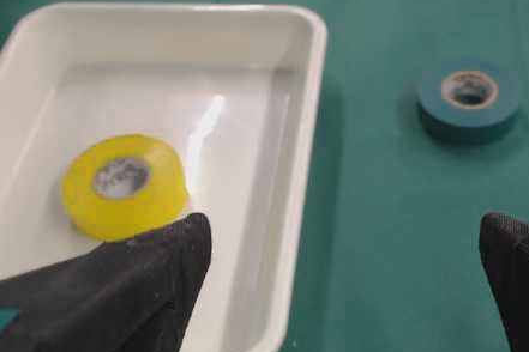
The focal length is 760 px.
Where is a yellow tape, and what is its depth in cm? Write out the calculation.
Pixel: (125, 186)
Opposite edges: (65, 206), (181, 167)
Span in the image = √((181 − 65)² + (206 − 167)²) = 122 px
Actual span ≈ 7.4 cm
Depth = focal length × actual span ÷ span in the image = 760 × 7.4 ÷ 122 = 46.1 cm
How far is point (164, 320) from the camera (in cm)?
14.1
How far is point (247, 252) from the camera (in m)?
0.47
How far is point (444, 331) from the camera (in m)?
0.43
